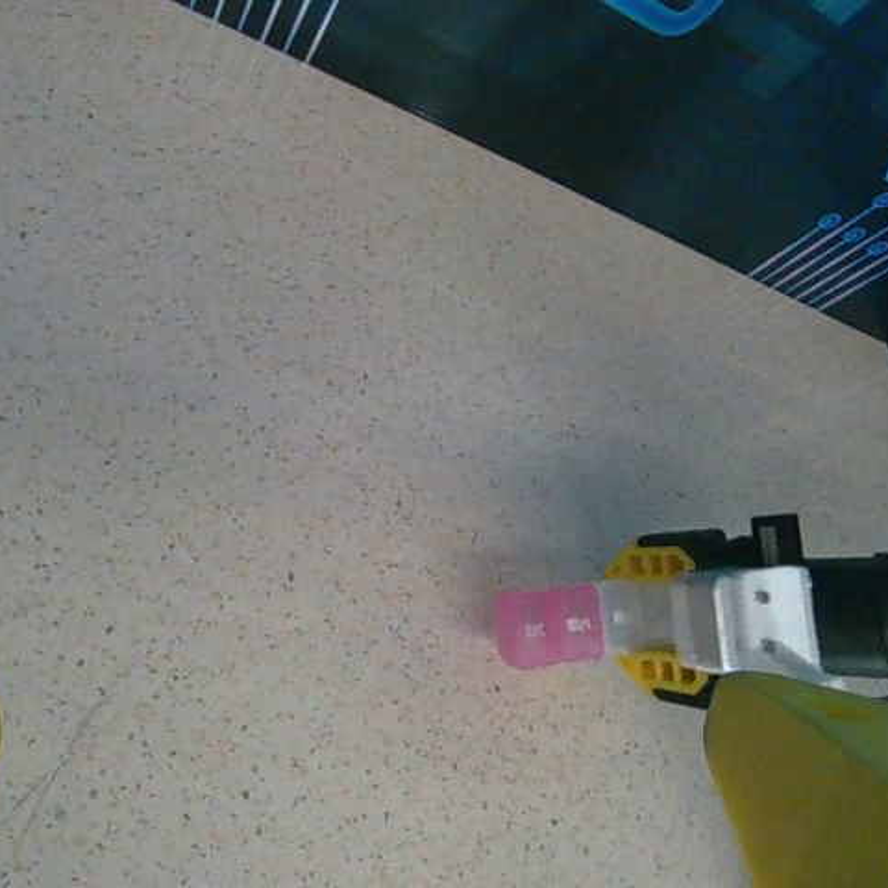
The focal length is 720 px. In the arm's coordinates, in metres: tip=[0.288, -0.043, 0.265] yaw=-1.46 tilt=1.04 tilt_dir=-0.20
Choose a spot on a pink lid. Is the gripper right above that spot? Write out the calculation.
Pink lid: at (546, 628)
Going straight down, the gripper lands at: (63, 782)
Error right in the image ≈ 0.228 m
Error up in the image ≈ 0.081 m
Image right, in the arm's axes = (cos(yaw), sin(yaw)) = (cos(-1.46), sin(-1.46)) = (0.111, -0.994)
Image up, in the arm's axes = (-sin(yaw), cos(yaw)) = (0.994, 0.111)
Move = error right · image right + error up · image up = 0.228 · (0.111, -0.994) + 0.081 · (0.994, 0.111) = (0.106, -0.218) m
Goal = tip + move = (0.288, -0.043) + (0.106, -0.218) = (0.394, -0.261) m
Distance to move = √(0.106² + (-0.218)²) = 0.242 m
Lined up (within 0.02 m)? 0.242 ≥ 0.02, so no
